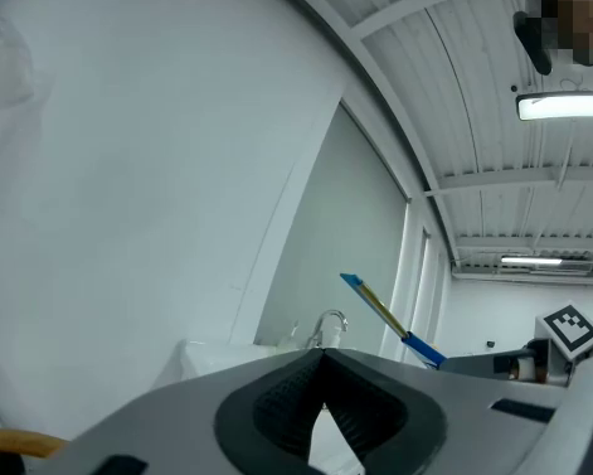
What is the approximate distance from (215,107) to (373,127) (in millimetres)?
1314

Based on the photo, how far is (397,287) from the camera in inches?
66.78

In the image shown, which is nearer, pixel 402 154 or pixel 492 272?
pixel 402 154

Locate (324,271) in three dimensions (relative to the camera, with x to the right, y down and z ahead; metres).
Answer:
(0.161, 0.199, 1.088)

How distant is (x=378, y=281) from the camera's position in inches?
58.98

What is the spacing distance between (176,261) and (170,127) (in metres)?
0.418

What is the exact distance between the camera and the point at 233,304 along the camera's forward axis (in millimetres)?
612

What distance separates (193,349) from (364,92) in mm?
1864

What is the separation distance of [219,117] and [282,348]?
0.865 m

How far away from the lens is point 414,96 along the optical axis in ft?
4.094

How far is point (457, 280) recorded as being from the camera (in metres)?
3.132

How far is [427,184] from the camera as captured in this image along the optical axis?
1.999 metres

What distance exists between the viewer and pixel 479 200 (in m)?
1.814

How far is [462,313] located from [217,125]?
4.617 meters

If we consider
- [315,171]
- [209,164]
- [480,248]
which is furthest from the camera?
[480,248]

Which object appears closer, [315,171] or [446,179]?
[315,171]

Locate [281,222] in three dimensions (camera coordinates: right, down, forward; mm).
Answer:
(-60, -60, 753)

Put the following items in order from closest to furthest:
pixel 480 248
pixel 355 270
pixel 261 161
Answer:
1. pixel 261 161
2. pixel 355 270
3. pixel 480 248

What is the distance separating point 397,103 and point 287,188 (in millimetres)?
1277

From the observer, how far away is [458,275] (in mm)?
3052

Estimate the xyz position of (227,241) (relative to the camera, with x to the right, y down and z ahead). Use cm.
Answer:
(-23.0, 1.0, 62.3)

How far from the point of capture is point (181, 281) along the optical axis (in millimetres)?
524

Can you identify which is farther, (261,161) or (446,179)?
(446,179)
